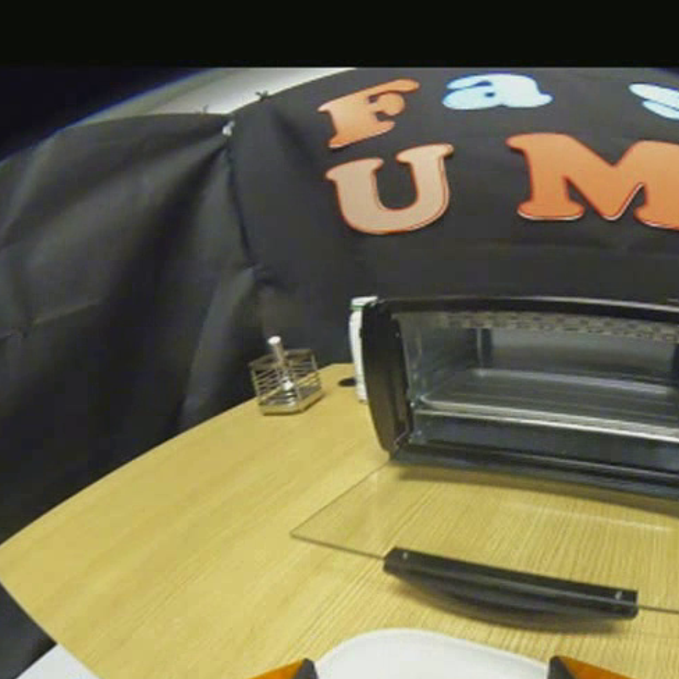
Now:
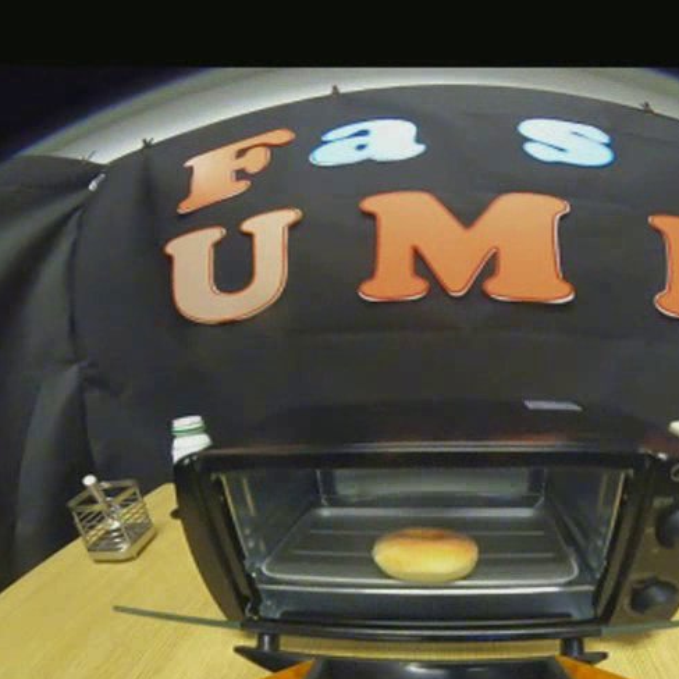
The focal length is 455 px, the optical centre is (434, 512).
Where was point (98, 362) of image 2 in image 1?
[271, 266]
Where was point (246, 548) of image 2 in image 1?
[411, 380]
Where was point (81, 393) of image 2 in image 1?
[256, 291]
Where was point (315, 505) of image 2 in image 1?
[473, 367]
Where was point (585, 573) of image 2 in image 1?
out of view
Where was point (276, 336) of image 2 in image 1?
[440, 245]
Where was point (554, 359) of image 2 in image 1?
out of view
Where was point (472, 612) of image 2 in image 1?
[596, 455]
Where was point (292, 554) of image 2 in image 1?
[449, 394]
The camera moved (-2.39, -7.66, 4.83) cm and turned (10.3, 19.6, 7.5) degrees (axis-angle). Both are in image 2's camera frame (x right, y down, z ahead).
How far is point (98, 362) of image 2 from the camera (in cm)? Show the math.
In image 1: (271, 266)
Lens distortion: too large to triangulate
Depth ≈ 72.7 cm
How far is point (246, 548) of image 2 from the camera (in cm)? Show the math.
In image 1: (411, 380)
Lens distortion: too large to triangulate
Depth ≈ 30.0 cm
